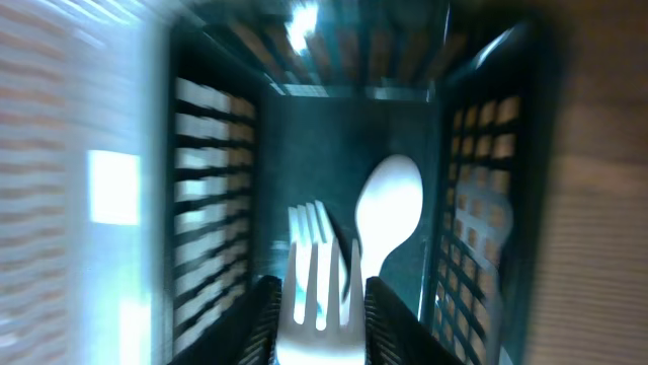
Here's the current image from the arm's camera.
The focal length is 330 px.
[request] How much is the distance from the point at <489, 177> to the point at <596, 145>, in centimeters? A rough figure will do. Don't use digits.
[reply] ten centimetres
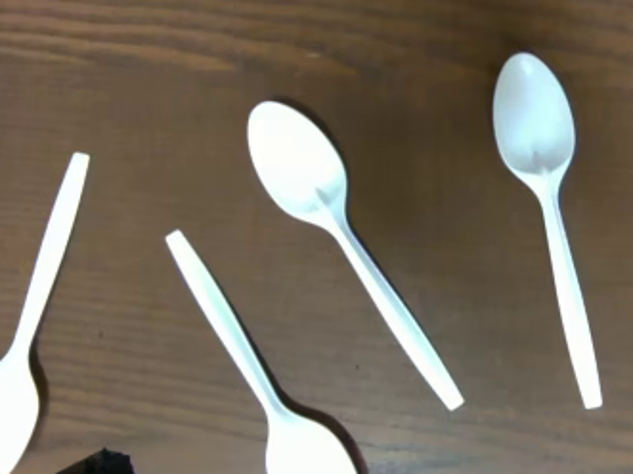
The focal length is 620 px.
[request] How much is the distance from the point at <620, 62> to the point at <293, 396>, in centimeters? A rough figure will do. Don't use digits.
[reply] twenty-three centimetres
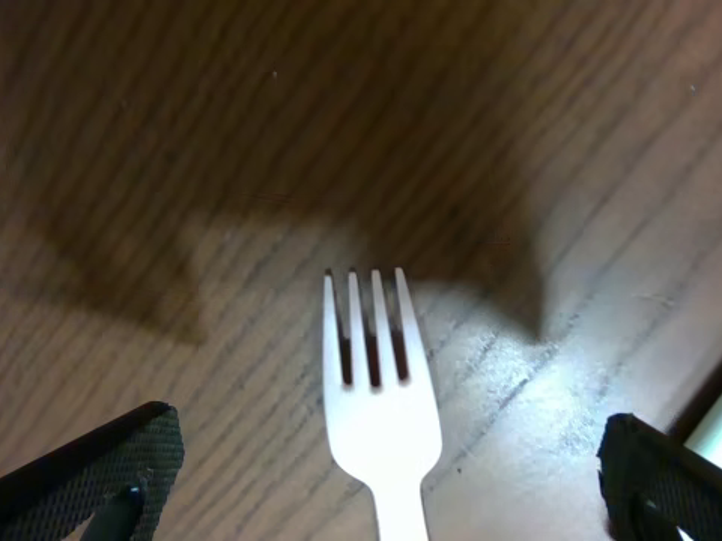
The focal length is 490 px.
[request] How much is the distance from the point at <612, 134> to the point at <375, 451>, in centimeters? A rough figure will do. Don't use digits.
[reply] nine centimetres
